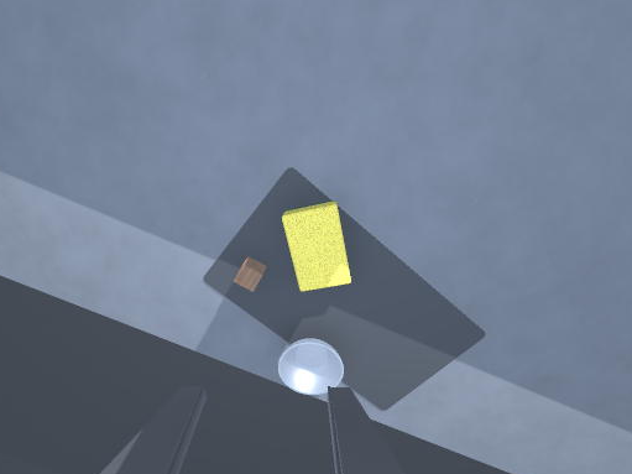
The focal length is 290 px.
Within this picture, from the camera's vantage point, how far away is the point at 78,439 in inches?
65.64

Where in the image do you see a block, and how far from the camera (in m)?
(250, 274), 0.393 m

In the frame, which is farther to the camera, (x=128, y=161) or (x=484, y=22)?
(x=128, y=161)

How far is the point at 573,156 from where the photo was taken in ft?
1.235

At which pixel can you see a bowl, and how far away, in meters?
(311, 366), 0.469 meters

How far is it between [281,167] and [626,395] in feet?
2.092

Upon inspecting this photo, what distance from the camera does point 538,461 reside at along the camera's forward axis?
526 mm

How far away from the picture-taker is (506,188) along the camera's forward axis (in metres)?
0.388

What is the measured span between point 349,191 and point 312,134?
3.34 inches

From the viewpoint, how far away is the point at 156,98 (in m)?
0.362

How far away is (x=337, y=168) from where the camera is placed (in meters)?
0.384

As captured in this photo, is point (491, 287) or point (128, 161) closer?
point (128, 161)

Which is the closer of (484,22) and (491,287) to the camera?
(484,22)

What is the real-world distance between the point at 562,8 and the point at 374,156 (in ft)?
0.755

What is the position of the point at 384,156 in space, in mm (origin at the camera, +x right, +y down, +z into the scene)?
(82, -99, 379)

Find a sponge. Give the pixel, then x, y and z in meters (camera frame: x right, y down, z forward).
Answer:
(317,245), at (0.000, 0.012, 0.377)

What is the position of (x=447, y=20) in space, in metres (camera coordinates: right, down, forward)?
(0.137, -0.230, 0.338)

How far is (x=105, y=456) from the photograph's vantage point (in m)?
1.703

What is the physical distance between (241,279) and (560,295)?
1.464 feet

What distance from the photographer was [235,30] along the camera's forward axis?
0.341 meters
